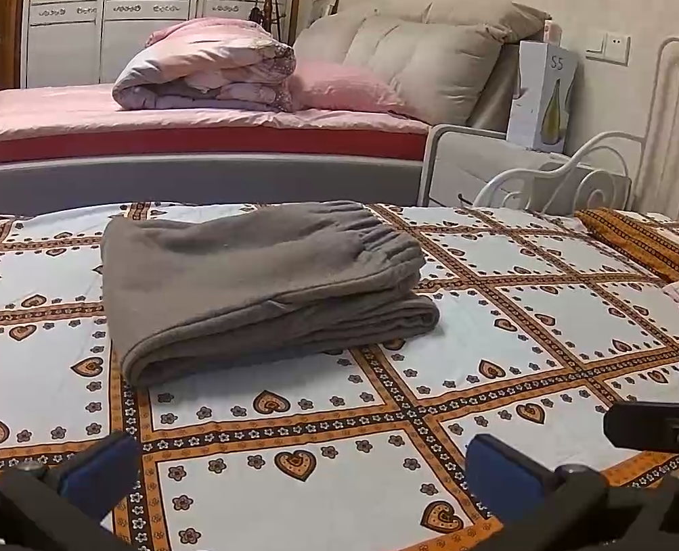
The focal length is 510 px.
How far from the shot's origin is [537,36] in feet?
4.705

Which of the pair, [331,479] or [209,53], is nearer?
[331,479]

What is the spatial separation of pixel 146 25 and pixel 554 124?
3224 mm

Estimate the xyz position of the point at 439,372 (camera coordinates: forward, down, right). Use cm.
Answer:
(41.7, 8.1, 8.5)

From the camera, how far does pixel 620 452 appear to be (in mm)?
333

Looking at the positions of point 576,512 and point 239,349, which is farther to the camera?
point 239,349

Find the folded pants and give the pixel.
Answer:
(260, 286)

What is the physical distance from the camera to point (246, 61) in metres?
1.357

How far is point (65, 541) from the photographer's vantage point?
6.0 cm

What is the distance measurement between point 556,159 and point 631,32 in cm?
50.6

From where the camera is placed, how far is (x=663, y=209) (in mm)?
1130

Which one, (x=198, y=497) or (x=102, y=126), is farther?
(x=102, y=126)

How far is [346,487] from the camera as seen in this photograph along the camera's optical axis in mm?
285

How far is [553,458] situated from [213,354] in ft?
0.869

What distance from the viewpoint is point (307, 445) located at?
31.4cm

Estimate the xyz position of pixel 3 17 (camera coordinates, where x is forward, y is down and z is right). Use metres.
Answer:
(2.962, -2.140, -2.601)

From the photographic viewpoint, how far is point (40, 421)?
0.286m

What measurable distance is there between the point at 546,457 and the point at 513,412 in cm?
5.5
